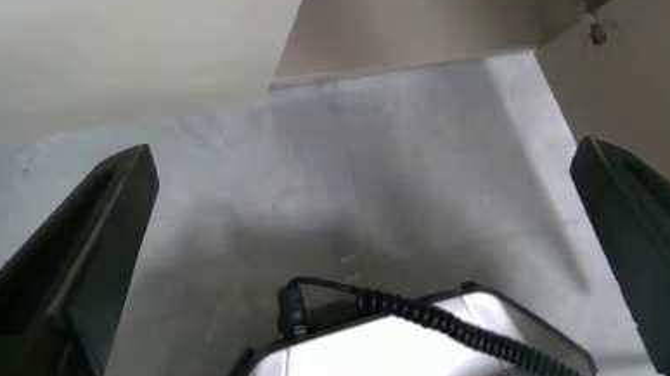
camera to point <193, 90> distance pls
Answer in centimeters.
58.2 cm
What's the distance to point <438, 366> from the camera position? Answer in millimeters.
527 mm
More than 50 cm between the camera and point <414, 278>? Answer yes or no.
Yes
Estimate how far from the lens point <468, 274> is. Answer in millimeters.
813 mm
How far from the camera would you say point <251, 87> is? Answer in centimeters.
61.5 cm
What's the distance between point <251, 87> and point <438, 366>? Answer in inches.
13.6 in
